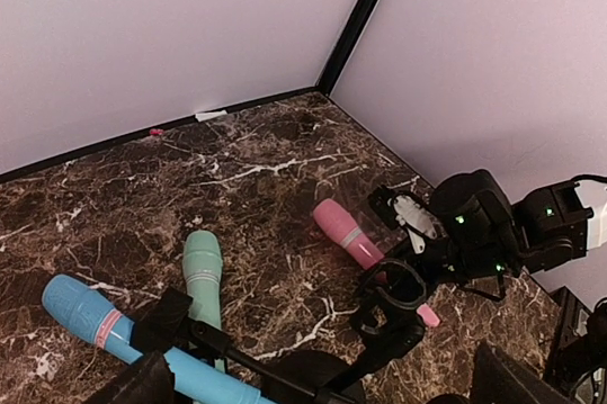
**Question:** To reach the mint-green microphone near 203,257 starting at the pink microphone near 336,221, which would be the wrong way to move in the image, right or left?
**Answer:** right

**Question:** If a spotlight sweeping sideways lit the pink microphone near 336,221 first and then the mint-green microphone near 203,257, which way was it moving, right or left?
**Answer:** left

